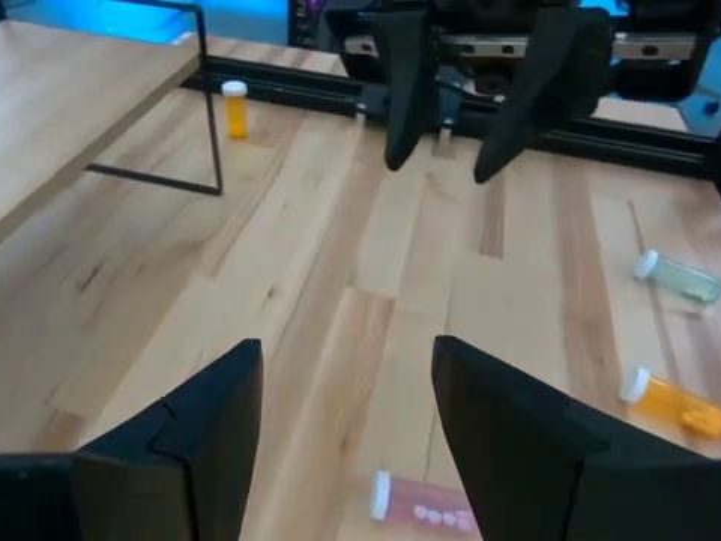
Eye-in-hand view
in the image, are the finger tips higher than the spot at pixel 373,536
Yes.

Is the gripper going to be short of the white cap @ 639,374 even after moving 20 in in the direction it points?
No.

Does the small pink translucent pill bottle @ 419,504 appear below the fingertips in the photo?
Yes.

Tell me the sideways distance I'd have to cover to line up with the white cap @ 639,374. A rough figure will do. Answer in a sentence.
The sideways correction needed to align the end effector with the white cap @ 639,374 is 9 in to the right.

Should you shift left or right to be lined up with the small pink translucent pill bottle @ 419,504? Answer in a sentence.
The small pink translucent pill bottle @ 419,504 lies to the gripper's right.

